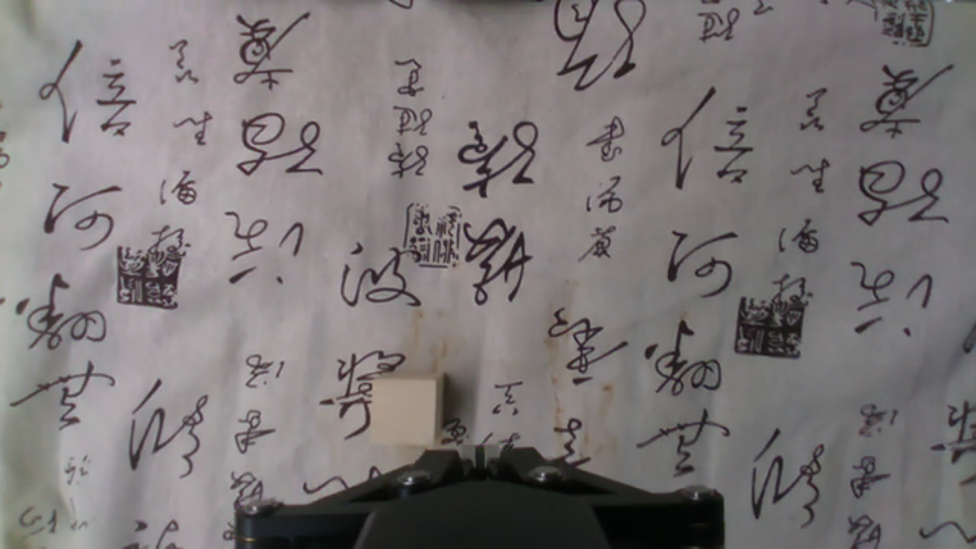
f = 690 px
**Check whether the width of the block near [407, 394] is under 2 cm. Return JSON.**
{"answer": false}

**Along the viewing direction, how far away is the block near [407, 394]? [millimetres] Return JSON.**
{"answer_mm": 333}

